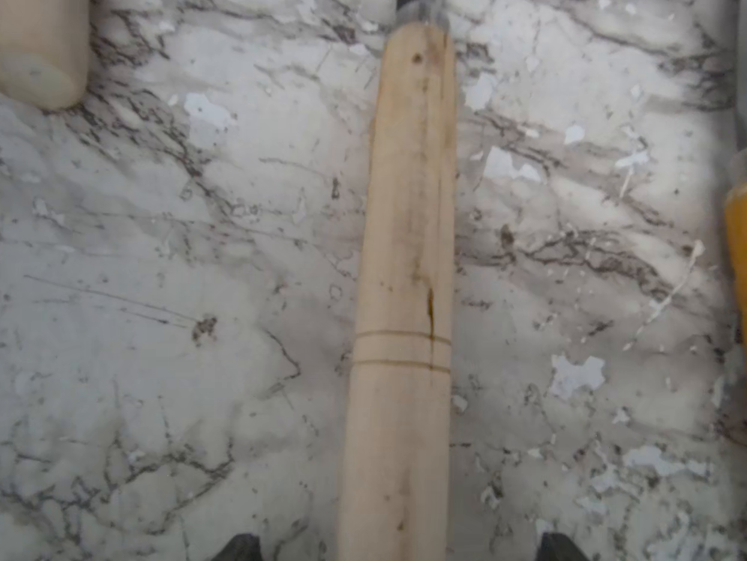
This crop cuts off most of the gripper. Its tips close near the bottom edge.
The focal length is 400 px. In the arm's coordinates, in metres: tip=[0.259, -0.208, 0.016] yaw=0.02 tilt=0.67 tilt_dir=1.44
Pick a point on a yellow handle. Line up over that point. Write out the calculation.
Yellow handle: pixel (393, 500)
Spot straight below the gripper: (393, 552)
Gap right in the image ≈ -0.002 m
Gap up in the image ≈ 0.014 m
Image right, in the arm's axes = (cos(yaw), sin(yaw)) = (cos(0.02), sin(0.02)) = (1.000, 0.020)
Image up, in the arm's axes = (-sin(yaw), cos(yaw)) = (-0.020, 1.000)
Move = gap right × image right + gap up × image up = -0.002 × (1.000, 0.020) + 0.014 × (-0.020, 1.000) = (-0.002, 0.014) m
Goal = tip + move = (0.259, -0.208) + (-0.002, 0.014) = (0.257, -0.194) m
Distance to move = √((-0.002)² + 0.014²) = 0.014 m
Lined up before the move (within 0.02 m)? 0.014 < 0.02, so yes
